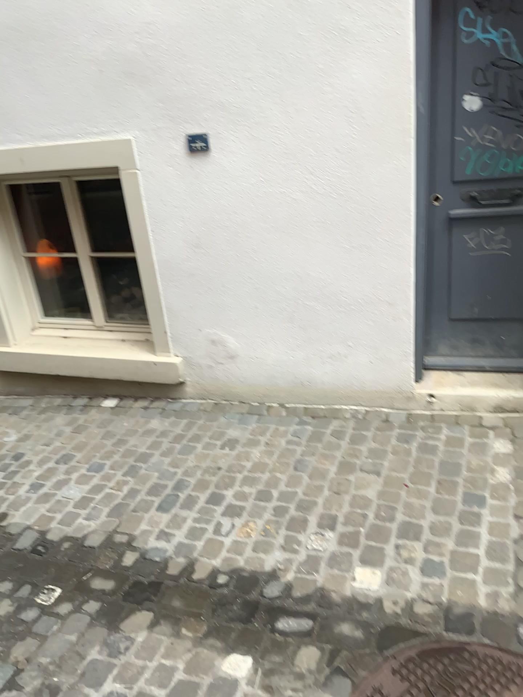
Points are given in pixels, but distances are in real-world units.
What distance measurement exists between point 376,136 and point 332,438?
55.1 inches

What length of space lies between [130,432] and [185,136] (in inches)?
61.9

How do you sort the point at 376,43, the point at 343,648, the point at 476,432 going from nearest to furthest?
the point at 343,648 → the point at 376,43 → the point at 476,432

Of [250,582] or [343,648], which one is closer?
[343,648]

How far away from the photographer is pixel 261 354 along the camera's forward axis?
10.00ft

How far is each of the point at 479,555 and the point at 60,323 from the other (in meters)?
2.93

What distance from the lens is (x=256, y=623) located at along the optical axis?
1.95m

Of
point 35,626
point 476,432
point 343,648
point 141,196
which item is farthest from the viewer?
point 141,196

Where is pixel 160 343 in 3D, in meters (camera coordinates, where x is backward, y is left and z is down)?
(-3.29, 0.56, 0.01)

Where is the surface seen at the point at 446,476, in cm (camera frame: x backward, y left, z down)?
(-247, -79, 58)

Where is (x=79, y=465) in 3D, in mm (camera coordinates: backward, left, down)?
(-2961, 923, 635)

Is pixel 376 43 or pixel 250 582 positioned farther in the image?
pixel 376 43

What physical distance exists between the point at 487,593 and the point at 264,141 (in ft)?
6.54

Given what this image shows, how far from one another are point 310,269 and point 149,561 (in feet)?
4.80

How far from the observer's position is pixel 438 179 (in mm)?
2605

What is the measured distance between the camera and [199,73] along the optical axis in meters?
2.56

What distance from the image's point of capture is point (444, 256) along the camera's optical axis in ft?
9.06

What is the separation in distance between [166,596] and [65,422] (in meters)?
1.57

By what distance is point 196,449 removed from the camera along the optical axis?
2936 mm

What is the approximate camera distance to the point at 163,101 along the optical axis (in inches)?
105

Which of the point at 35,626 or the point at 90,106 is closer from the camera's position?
the point at 35,626

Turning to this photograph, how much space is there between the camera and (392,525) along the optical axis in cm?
226

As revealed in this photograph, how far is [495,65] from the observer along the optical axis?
2.38 m
